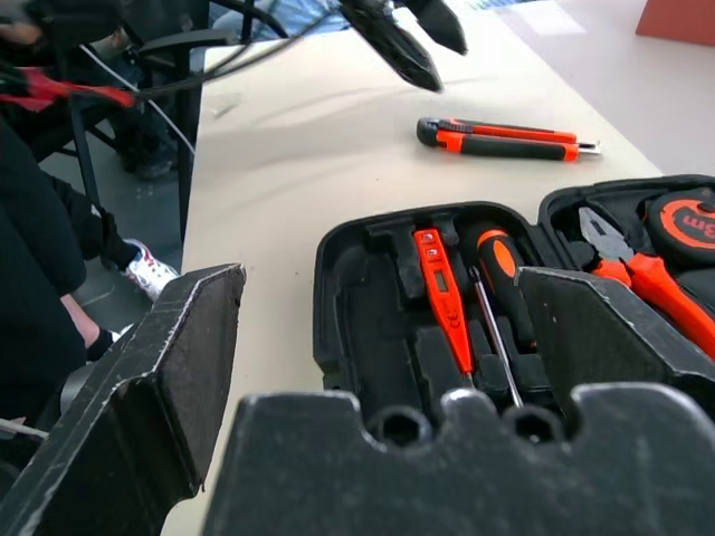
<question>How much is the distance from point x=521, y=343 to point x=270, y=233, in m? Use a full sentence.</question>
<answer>The actual distance between point x=521, y=343 and point x=270, y=233 is close to 0.197 m.</answer>
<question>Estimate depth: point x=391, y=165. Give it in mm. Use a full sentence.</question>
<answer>From the lens, point x=391, y=165 is about 389 mm away.</answer>
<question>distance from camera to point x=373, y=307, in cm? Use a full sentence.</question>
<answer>The depth of point x=373, y=307 is 28.1 cm.</answer>
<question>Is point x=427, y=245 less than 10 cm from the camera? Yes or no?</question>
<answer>No.</answer>
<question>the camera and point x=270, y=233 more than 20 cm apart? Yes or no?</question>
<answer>Yes.</answer>
